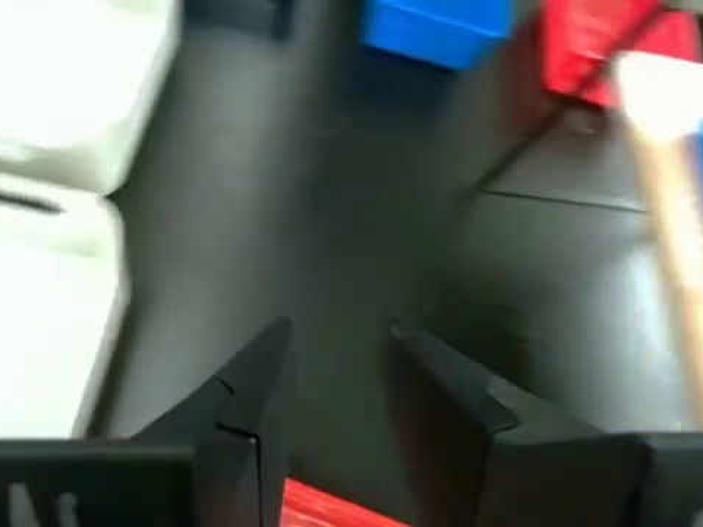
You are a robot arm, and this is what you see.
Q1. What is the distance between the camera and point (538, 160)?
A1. 43.2 cm

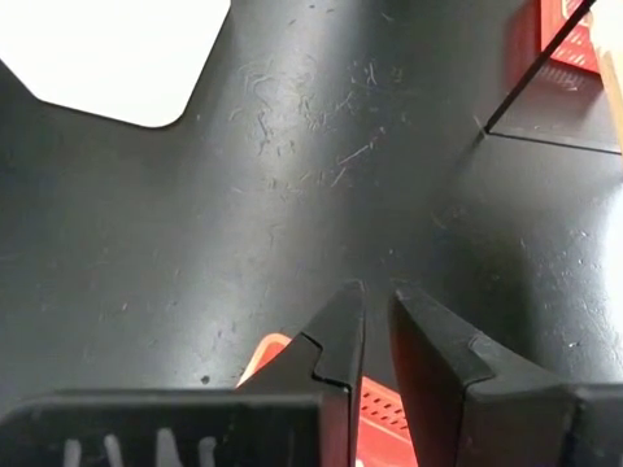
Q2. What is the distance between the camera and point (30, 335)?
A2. 28.6 cm

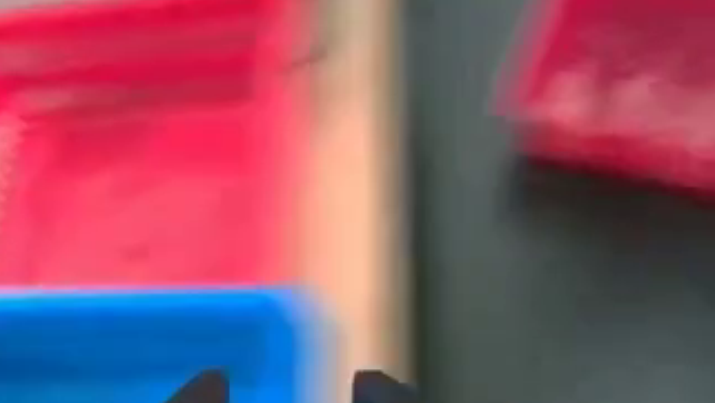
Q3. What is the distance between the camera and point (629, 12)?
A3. 44.0 cm

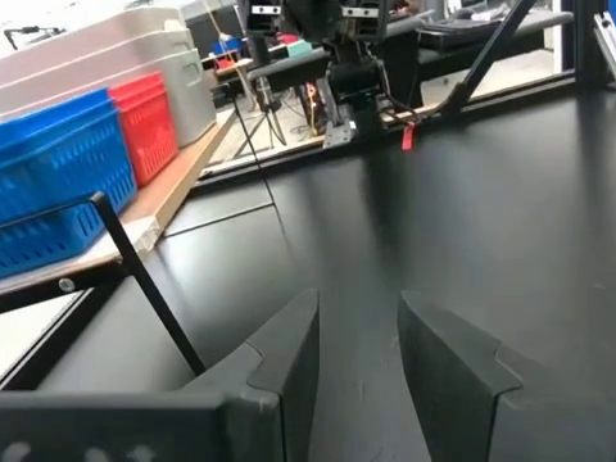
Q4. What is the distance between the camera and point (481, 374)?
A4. 6.3 cm

